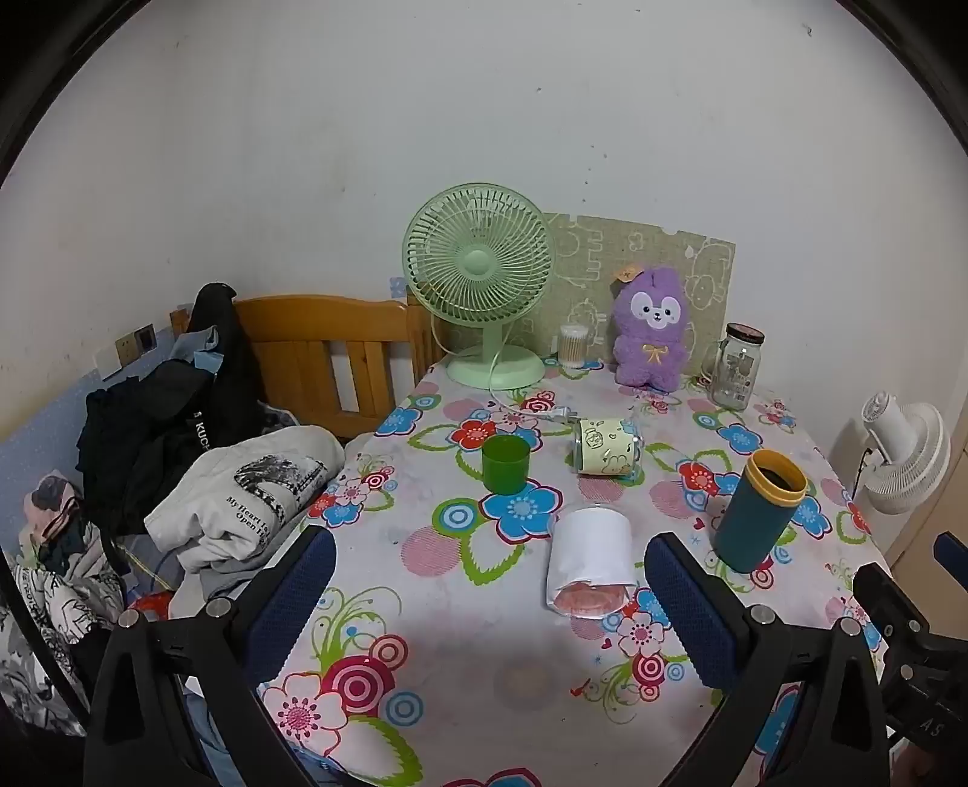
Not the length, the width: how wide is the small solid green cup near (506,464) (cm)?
4.9 cm

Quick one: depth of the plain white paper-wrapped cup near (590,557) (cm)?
24.9 cm

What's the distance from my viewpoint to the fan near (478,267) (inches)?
18.5 in

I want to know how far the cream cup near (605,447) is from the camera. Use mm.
383 mm

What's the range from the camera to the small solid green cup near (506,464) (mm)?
374 mm

